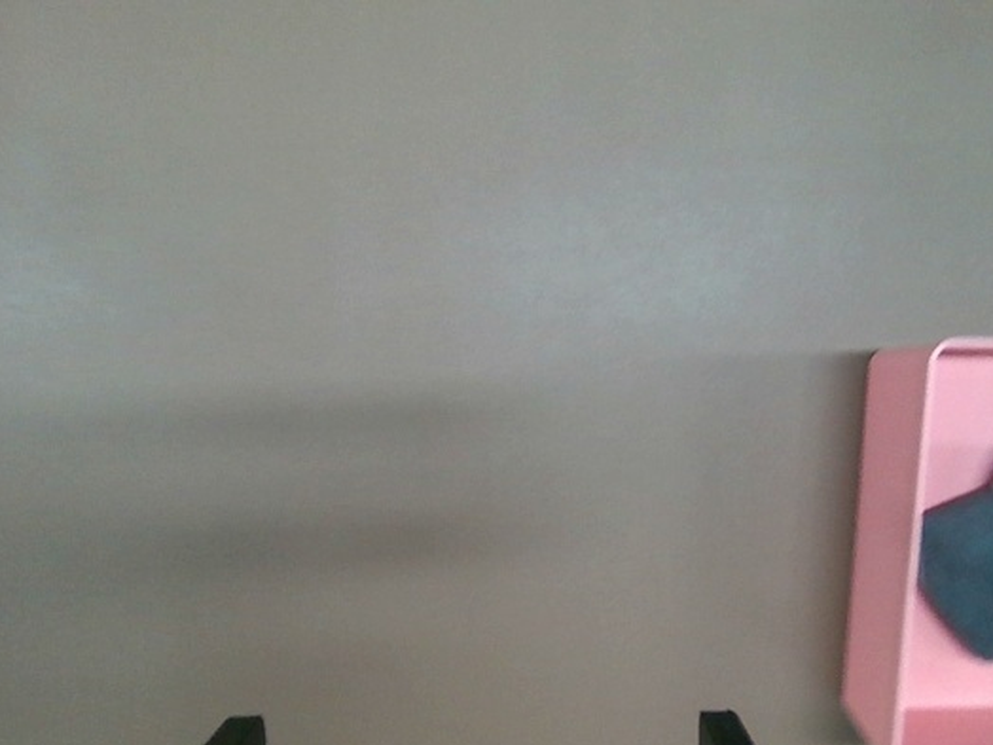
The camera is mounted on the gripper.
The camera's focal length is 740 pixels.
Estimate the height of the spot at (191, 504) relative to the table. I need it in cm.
It's 0.0 cm up.
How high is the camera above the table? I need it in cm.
The camera is at 56.2 cm.
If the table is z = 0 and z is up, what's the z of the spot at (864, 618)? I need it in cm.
Its height is 2.7 cm.
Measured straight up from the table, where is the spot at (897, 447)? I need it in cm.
It's 5.5 cm up.
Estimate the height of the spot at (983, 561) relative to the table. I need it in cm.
Its height is 3.9 cm.
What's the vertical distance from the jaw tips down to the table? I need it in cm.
I'd estimate 41.1 cm.
